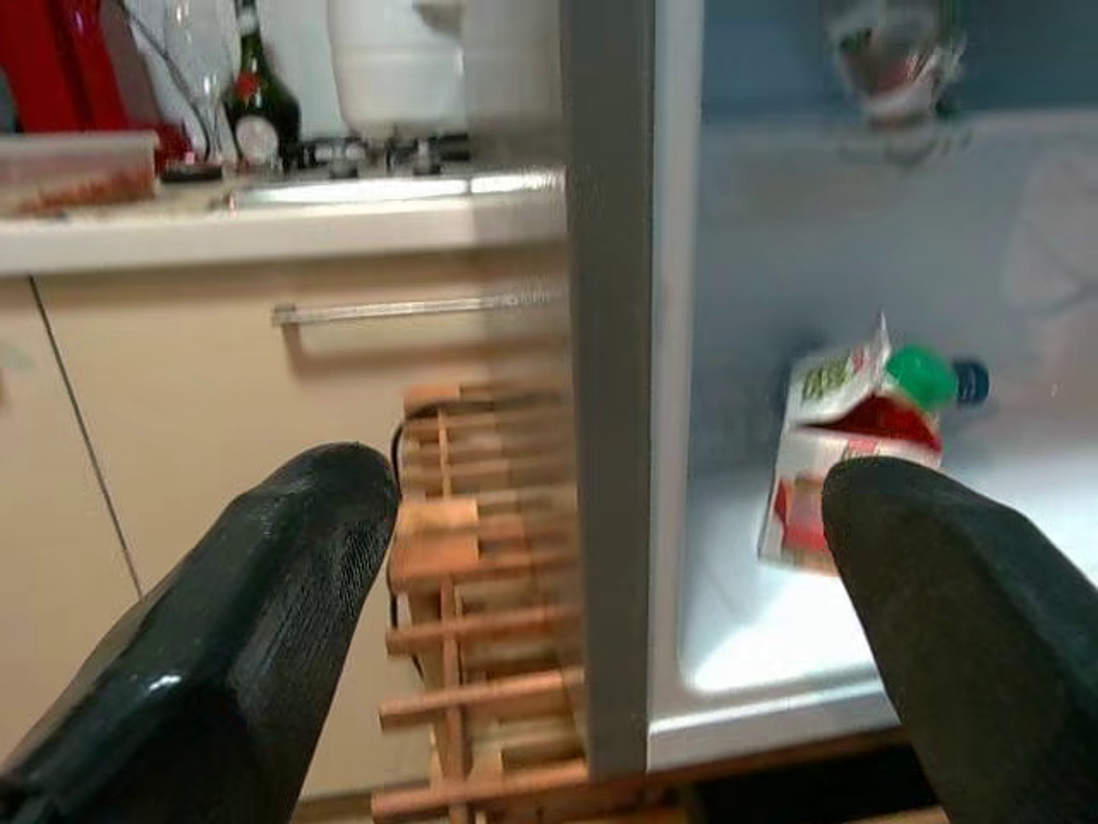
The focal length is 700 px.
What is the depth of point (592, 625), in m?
0.23
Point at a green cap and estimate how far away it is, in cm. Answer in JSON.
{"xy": [920, 369], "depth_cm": 28.8}
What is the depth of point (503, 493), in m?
0.46
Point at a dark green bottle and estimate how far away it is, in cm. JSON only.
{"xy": [261, 107], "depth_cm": 93.2}
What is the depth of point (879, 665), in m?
0.09
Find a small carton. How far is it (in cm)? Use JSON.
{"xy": [832, 381], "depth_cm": 29.6}
